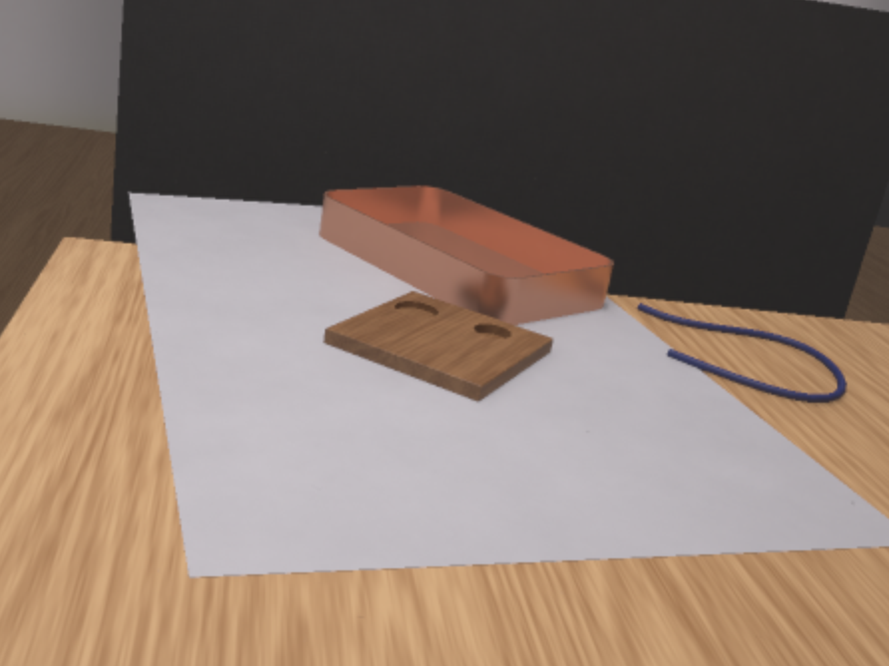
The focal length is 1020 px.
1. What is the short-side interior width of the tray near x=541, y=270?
approximately 134 mm
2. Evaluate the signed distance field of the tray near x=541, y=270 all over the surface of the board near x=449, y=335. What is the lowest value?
approximately 12 mm
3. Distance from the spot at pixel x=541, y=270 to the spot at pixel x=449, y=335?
approximately 221 mm
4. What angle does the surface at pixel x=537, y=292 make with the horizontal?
approximately 90 degrees
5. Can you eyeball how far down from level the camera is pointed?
approximately 21 degrees
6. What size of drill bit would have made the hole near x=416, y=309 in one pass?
approximately 31 mm
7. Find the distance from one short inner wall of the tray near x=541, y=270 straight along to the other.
approximately 225 mm
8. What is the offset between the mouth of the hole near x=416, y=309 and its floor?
approximately 5 mm
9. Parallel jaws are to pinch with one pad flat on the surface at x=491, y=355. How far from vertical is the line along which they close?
approximately 0 degrees
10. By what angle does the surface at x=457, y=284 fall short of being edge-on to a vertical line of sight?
approximately 0 degrees
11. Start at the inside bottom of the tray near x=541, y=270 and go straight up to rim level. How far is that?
approximately 34 mm
